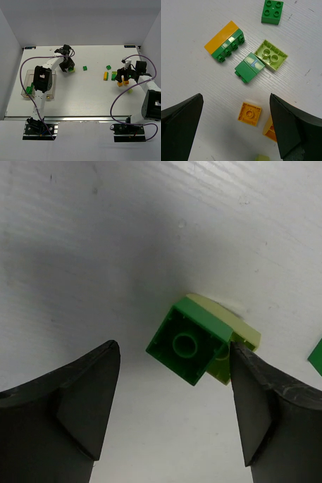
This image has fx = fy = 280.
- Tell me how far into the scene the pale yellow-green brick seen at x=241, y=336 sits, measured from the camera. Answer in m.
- The estimated depth of the pale yellow-green brick seen at x=241, y=336 from the camera is 0.144 m.
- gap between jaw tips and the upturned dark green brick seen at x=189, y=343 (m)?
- Straight-line range from the fingertips to the upturned dark green brick seen at x=189, y=343: 0.013 m.
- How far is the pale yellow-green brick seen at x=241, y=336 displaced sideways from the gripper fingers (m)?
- In the left-right direction, the pale yellow-green brick seen at x=241, y=336 is displaced from the claw by 0.036 m right.
